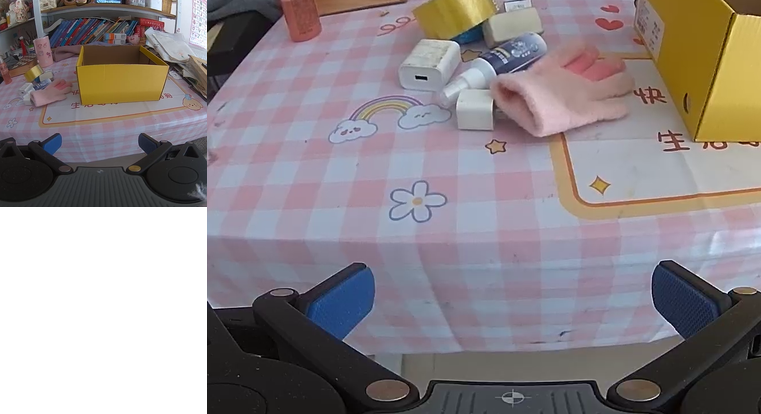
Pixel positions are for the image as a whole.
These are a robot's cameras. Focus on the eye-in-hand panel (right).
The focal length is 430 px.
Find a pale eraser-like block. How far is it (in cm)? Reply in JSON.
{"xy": [512, 27], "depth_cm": 40.7}
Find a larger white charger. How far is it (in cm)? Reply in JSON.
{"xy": [429, 64], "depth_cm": 36.7}
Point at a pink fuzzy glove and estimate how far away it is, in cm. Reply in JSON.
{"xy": [565, 95], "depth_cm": 34.6}
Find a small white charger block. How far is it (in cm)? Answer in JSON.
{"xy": [475, 110], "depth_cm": 32.8}
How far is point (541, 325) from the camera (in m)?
0.346
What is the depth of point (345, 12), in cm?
53.0
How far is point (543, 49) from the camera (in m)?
0.393
